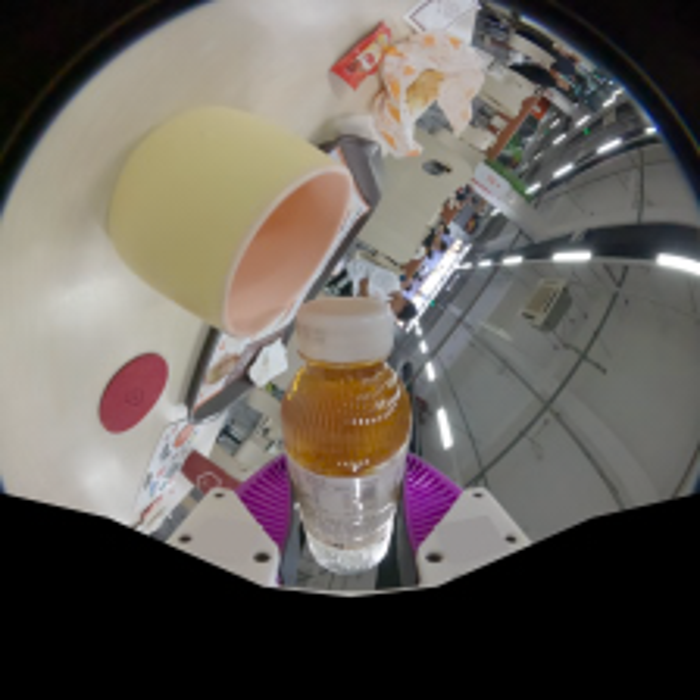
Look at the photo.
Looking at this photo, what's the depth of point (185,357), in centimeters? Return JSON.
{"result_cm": 24.6}
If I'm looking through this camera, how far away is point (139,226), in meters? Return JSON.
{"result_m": 0.068}
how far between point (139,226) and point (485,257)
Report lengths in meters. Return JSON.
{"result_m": 8.504}
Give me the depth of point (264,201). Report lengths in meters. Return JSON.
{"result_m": 0.066}
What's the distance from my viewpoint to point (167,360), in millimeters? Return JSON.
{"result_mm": 214}
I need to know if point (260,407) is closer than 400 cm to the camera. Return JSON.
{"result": true}
